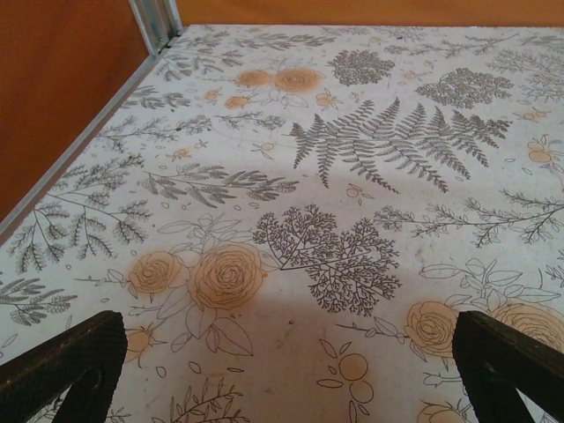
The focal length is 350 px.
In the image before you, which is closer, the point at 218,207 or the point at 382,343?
the point at 382,343

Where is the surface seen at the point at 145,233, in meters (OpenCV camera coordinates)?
(-0.083, 0.014, 0.208)

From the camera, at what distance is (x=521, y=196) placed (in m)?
0.200

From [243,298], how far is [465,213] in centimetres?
13.3

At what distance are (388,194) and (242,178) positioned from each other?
9.4cm

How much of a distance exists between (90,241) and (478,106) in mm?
287

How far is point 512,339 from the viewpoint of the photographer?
73 millimetres

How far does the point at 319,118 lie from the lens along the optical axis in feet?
0.871

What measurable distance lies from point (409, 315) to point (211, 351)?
0.094 metres

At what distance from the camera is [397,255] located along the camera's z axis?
0.601ft

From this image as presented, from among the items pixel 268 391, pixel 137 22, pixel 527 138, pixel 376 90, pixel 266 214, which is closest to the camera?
pixel 268 391

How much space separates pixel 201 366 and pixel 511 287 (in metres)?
0.152

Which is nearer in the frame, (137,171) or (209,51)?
(137,171)

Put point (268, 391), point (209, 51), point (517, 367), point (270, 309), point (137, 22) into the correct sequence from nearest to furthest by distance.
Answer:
point (517, 367) < point (268, 391) < point (270, 309) < point (209, 51) < point (137, 22)

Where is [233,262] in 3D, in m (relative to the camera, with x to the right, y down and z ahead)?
(-0.027, 0.028, 0.190)

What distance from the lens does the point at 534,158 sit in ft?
0.718

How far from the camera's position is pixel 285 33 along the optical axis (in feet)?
1.204

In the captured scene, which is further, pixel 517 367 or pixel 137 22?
pixel 137 22

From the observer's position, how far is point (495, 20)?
372 millimetres

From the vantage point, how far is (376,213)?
0.202 metres

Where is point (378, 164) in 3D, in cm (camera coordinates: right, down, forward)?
(6.4, -3.1, 22.8)

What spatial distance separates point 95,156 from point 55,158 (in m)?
0.092

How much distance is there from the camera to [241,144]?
254 mm
